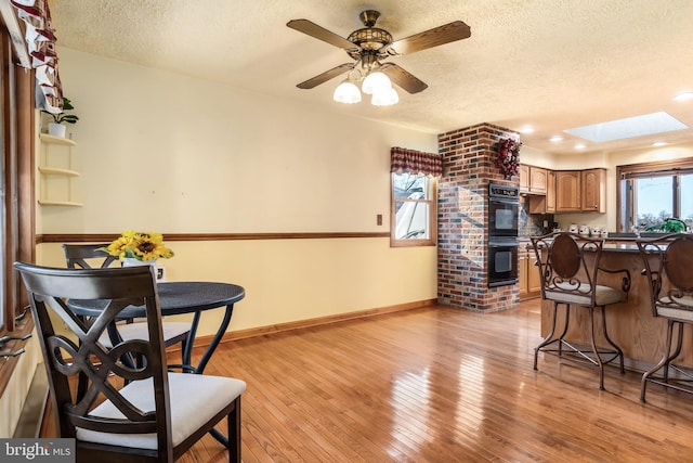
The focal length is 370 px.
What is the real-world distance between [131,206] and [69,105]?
829 millimetres

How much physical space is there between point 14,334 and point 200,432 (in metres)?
1.12

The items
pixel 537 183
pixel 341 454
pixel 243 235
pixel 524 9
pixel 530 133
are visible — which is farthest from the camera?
pixel 537 183

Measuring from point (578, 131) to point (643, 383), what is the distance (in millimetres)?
4172

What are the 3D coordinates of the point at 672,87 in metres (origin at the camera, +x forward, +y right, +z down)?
(3.45, 3.03, -1.34)

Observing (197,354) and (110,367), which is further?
(197,354)

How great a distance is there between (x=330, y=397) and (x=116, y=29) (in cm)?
282

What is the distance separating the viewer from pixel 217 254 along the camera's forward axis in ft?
11.3

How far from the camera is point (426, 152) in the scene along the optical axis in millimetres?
5016

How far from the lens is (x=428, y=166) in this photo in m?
4.92

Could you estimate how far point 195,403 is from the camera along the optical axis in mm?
1222

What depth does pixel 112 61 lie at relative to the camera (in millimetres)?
2957

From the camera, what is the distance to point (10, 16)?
156cm

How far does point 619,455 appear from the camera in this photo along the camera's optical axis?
1724mm

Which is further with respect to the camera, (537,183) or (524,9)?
(537,183)

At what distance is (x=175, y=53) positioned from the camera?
2.86 metres

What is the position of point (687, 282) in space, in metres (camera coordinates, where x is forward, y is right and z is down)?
(2.13, 1.95, 0.29)

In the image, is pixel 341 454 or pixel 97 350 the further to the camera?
pixel 341 454

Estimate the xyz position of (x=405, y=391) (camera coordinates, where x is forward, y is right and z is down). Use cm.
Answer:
(240, 38, 104)

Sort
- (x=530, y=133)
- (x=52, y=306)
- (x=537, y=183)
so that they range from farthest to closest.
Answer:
(x=537, y=183) → (x=530, y=133) → (x=52, y=306)

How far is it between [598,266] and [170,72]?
374 centimetres

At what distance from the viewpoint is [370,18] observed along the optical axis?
2283 millimetres

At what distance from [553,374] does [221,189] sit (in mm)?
3130
